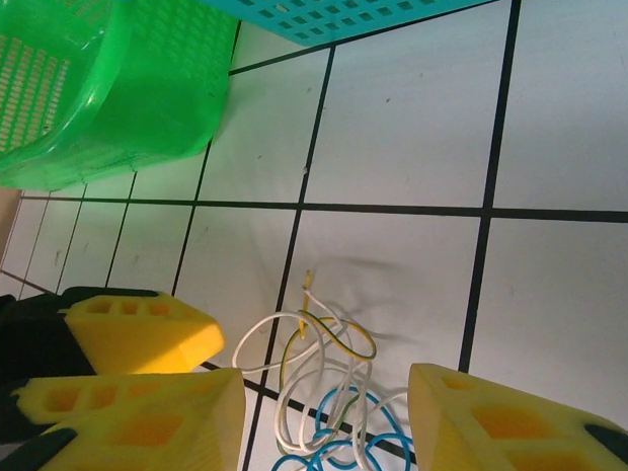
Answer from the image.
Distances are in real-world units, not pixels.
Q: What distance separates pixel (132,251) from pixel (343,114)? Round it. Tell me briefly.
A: Between pixel (132,251) and pixel (343,114), the distance is 8 inches.
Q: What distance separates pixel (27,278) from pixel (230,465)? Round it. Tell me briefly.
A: Between pixel (27,278) and pixel (230,465), the distance is 19 inches.
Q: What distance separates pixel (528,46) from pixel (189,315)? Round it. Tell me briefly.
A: Between pixel (528,46) and pixel (189,315), the distance is 7 inches.
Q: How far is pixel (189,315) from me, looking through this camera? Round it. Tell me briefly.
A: The depth of pixel (189,315) is 7 inches.
